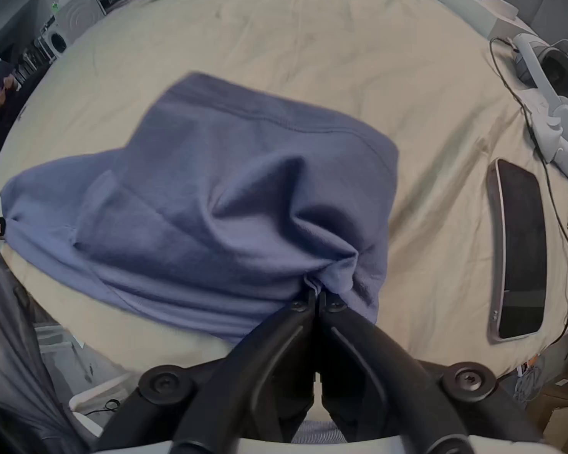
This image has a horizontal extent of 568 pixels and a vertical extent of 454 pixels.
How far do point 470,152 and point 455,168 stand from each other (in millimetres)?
31

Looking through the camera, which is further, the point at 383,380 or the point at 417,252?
the point at 417,252

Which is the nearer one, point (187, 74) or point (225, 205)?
point (225, 205)

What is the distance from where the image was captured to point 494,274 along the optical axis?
11.3cm

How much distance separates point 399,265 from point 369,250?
2.6 centimetres

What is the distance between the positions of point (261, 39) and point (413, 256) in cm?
28.7

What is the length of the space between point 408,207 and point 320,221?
6.9cm

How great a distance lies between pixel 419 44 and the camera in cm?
17.9

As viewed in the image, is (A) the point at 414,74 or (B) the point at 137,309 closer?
(B) the point at 137,309

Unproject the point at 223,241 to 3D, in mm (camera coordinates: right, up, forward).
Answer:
(-34, -9, 121)

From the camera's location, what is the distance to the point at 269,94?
0.559 ft

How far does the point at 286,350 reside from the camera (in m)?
0.069

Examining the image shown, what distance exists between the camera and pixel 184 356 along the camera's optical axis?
13.6 centimetres

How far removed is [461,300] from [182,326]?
7.70 inches

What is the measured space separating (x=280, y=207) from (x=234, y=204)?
0.027 m

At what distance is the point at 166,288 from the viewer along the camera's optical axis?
0.448ft

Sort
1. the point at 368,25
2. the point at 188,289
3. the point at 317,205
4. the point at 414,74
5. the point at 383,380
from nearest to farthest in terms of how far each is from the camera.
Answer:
the point at 383,380, the point at 317,205, the point at 188,289, the point at 414,74, the point at 368,25

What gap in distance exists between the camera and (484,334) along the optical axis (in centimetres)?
10.4

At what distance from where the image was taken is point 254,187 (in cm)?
12.6

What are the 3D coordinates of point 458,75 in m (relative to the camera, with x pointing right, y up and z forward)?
(0.208, 0.181, 0.161)

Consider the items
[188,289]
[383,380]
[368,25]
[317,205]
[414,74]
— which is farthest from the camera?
[368,25]

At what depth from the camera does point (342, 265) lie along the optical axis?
0.111 metres

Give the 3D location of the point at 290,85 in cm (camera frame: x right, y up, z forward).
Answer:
(0.2, 13.0, 17.4)
